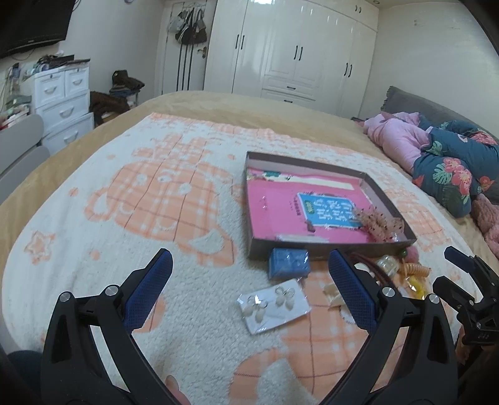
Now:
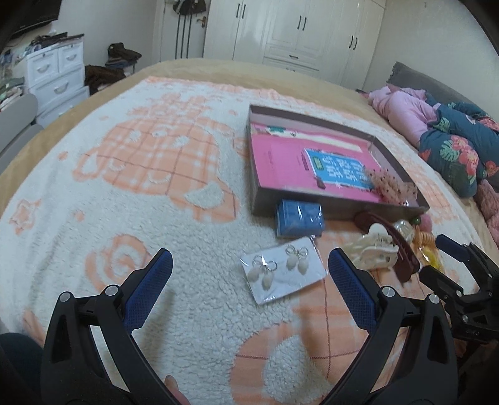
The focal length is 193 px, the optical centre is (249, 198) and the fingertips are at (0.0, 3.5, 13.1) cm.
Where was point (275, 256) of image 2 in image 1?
[266, 295]
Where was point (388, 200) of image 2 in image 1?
[374, 237]
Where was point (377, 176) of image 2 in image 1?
[365, 215]
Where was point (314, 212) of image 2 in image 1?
[301, 257]
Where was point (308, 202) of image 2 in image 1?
[296, 249]
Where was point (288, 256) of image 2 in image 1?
[277, 295]
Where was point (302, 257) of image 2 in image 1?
[289, 296]
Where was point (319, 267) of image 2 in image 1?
[304, 304]
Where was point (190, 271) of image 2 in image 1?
[196, 307]
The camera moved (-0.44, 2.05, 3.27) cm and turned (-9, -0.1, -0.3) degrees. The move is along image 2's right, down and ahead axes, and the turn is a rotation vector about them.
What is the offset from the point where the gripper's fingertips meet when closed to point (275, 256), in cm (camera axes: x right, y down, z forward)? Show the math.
Match in image 1: (266, 295)
Lens distortion: small
Corrected for the turn = (266, 295) rotated by (9, 0.1, 0.3) degrees = (265, 260)
Disparity in x = 265 - 275 = -10 px
Pixels from centre = 265 - 249 = 16 px
Depth = (focal length * move right - pixels from centre * move ahead) / disparity = (193 * (-0.44) - 16 * 3.27) / (-10) = (-84.92 - 52.32) / (-10) = -137.24 / (-10) = 13.7 cm
Right of the camera: about 2.0 cm
Down from the camera: about 4.3 cm
From the fingertips = (right, down, depth) - fingertips = (2.0, 4.3, 13.7) - (0.0, 3.5, 13.1) = (2.0, 0.8, 0.6) cm
Between the fingers? yes
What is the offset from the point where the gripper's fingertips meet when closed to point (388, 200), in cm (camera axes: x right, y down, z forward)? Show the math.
Match in image 1: (374, 237)
Lens distortion: too large to triangulate
Depth: about 23.2 cm
Right of the camera: about 20.7 cm
Down from the camera: about 0.3 cm
From the fingertips = (right, down, depth) - fingertips = (20.7, 0.3, 23.2) - (0.0, 3.5, 13.1) = (20.7, -3.2, 10.1) cm
Between the fingers? no
